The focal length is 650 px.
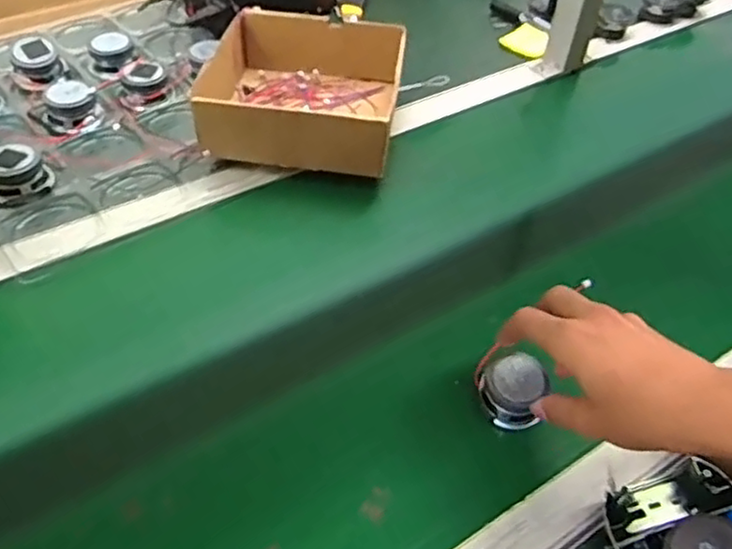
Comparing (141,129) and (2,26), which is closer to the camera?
(141,129)

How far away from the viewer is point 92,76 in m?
0.811

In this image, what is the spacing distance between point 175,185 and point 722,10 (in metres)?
0.881

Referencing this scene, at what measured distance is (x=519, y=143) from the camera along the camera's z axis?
34.97 inches

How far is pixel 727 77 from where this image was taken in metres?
1.413

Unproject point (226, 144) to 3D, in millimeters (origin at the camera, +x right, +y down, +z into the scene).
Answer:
(-142, -132, 666)

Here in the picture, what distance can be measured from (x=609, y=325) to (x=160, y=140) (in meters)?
0.526

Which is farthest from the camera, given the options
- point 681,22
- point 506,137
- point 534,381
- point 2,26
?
point 2,26

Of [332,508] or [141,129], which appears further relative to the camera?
[141,129]

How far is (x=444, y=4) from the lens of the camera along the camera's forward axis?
99.2 centimetres

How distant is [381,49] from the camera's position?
2.546 ft

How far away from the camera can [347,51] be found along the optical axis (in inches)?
30.94

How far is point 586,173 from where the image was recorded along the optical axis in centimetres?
91.9

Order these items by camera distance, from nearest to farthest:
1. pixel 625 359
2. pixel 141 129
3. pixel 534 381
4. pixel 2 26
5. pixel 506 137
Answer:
pixel 625 359 → pixel 534 381 → pixel 141 129 → pixel 506 137 → pixel 2 26

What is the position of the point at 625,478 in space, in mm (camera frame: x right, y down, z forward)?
(189, 148, 476)

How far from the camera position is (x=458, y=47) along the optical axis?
918 millimetres

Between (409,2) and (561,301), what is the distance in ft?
2.285

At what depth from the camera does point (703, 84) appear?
1.435 metres

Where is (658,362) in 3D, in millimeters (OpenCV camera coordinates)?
(163, 49, 365)

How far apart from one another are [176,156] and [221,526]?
1.292ft

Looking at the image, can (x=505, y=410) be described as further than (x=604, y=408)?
Yes

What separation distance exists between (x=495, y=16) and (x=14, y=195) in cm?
68.6

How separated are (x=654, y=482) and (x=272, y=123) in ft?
1.497
